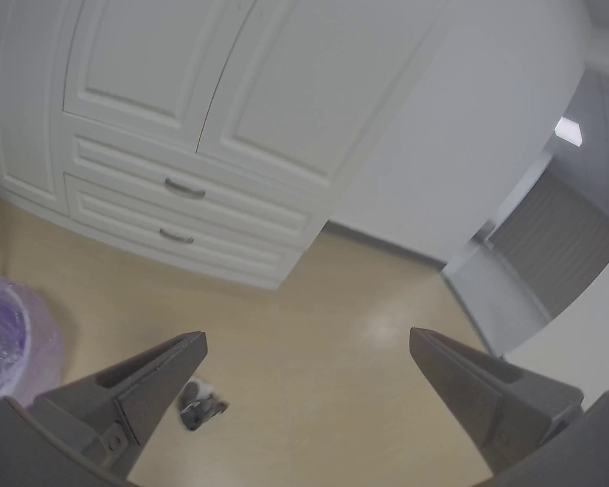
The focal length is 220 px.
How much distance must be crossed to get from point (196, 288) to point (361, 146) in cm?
68.3

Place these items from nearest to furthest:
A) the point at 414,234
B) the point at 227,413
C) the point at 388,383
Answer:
the point at 227,413
the point at 388,383
the point at 414,234

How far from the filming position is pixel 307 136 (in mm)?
477

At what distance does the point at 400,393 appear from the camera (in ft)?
2.49

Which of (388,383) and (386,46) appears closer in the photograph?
(386,46)

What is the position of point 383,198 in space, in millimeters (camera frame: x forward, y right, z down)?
(1298, 491, -274)

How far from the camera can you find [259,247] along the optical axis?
69.0cm

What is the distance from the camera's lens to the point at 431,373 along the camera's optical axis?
0.08m

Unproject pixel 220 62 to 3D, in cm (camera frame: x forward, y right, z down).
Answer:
(34.1, -17.1, -36.3)

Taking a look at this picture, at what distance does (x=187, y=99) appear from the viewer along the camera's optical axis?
38.0 cm

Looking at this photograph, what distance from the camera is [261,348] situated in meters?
0.68

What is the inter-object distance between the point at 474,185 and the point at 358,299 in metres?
1.19

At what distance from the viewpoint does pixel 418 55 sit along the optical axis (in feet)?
1.18

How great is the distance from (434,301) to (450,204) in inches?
27.98

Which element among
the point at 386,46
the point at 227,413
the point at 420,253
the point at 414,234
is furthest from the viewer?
the point at 420,253

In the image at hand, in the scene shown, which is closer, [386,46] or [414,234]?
[386,46]

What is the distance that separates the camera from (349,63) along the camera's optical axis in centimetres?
37.2

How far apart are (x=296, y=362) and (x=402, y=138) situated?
3.789ft

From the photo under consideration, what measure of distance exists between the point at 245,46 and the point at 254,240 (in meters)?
0.51

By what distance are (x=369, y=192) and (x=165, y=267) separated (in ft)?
3.65

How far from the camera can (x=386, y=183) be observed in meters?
1.23

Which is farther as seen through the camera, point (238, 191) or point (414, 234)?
point (414, 234)

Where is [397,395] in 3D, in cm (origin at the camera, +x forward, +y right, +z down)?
(74.6, 36.7, 61.0)
